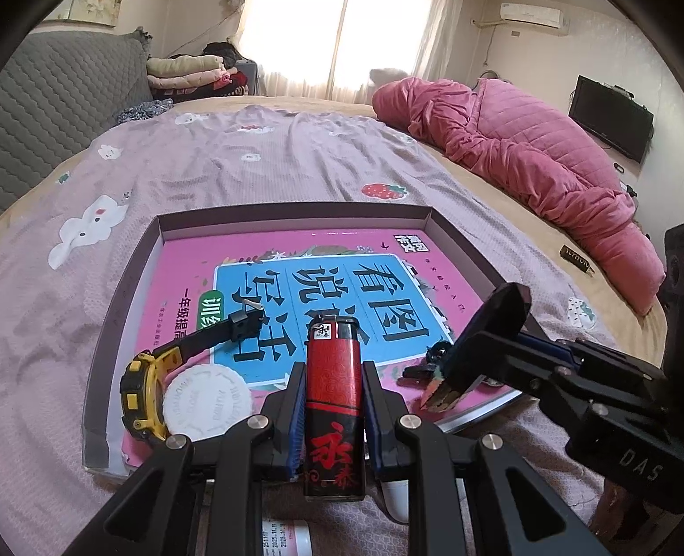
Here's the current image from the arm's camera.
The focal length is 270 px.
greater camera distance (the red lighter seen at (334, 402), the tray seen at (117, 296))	tray
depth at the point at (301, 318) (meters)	0.184
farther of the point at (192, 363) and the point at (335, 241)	point at (335, 241)
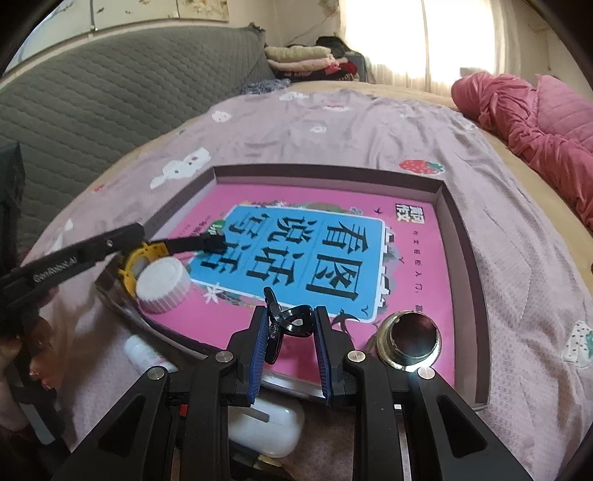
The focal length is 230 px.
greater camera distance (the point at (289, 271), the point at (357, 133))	point at (357, 133)
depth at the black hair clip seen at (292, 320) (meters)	0.119
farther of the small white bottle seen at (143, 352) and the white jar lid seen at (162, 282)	white jar lid
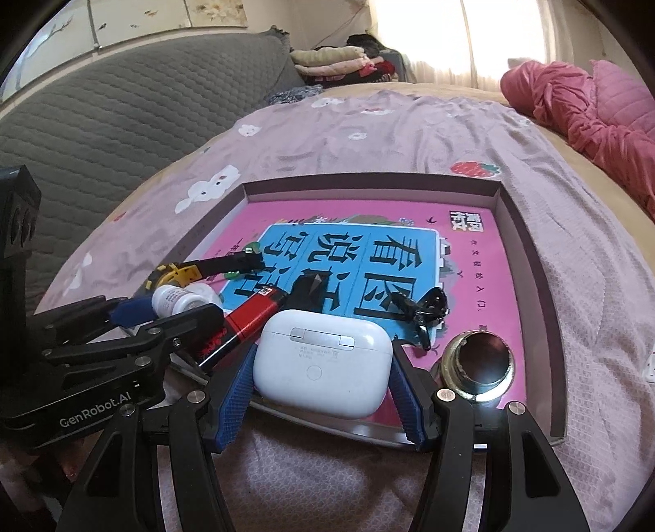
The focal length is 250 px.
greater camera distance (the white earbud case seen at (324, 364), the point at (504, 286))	point at (504, 286)
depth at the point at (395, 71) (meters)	1.666
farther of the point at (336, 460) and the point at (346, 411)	point at (336, 460)
